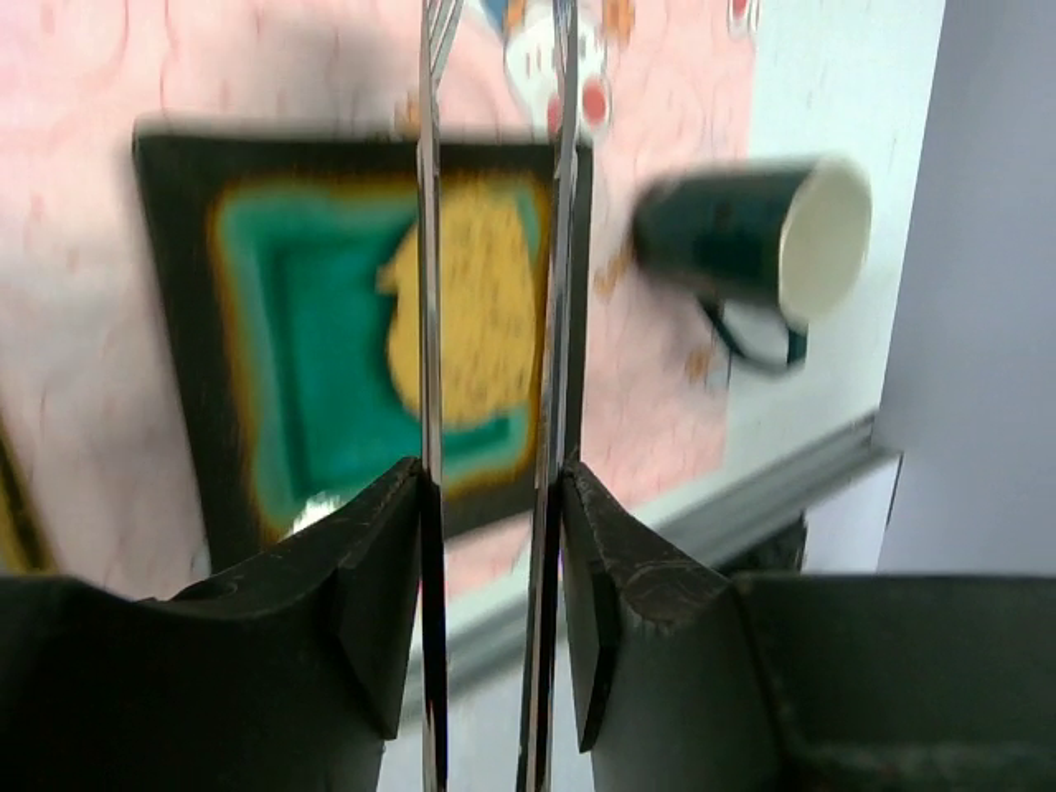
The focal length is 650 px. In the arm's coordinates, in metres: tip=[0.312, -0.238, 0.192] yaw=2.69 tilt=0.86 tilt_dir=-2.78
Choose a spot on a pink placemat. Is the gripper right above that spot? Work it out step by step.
Pink placemat: at (89, 403)
Spot straight below the gripper: (263, 353)
Offset right in the picture: about -0.063 m
Offset up in the picture: about -0.014 m
Picture right, in the arm's axes = (cos(yaw), sin(yaw)) = (cos(2.69), sin(2.69)) = (-0.900, 0.436)
Picture up, in the arm's axes = (-sin(yaw), cos(yaw)) = (-0.436, -0.900)
Move = offset right * picture right + offset up * picture up = -0.063 * (-0.900, 0.436) + (-0.014) * (-0.436, -0.900) = (0.063, -0.015) m
New position = tip + move = (0.312, -0.238) + (0.063, -0.015) = (0.375, -0.253) m
Length of the move = sqrt(0.063^2 + (-0.015)^2) = 0.065 m
Lined up (within 0.02 m)? 0.065 >= 0.02, so no
